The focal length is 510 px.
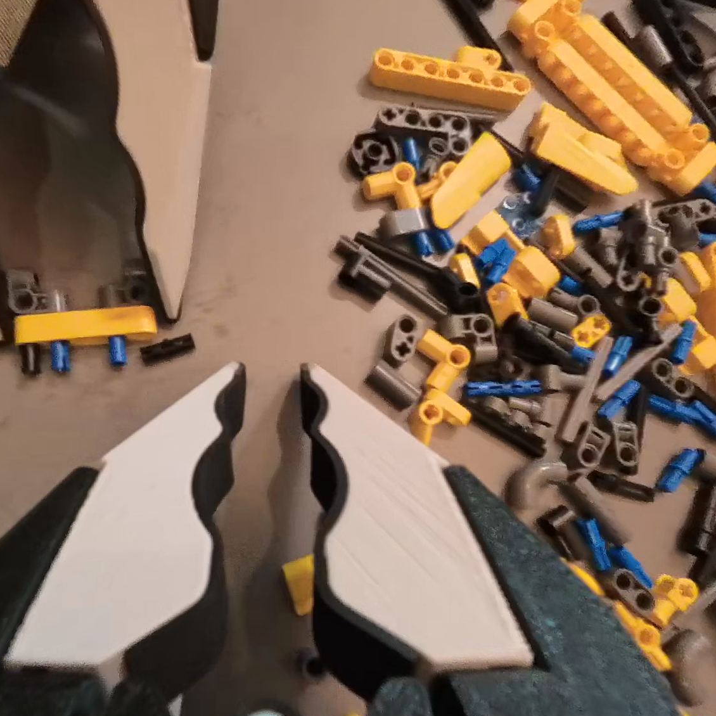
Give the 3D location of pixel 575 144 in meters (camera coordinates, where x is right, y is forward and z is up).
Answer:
(0.070, 0.199, 0.070)

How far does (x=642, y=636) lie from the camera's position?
160 mm

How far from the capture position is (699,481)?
0.609ft

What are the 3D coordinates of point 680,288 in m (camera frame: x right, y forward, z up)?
(0.103, 0.194, 0.020)

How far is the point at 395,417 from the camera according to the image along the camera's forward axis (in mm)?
163

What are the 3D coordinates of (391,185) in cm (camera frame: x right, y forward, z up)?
(0.8, 17.9, 5.4)

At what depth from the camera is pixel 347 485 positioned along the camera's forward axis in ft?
0.296

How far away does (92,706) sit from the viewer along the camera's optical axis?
0.051 m

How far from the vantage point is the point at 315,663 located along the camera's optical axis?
132 mm

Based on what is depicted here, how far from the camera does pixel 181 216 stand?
13.5 centimetres

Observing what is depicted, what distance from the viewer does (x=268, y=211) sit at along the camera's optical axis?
17.2 cm

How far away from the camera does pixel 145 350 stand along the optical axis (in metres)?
0.144
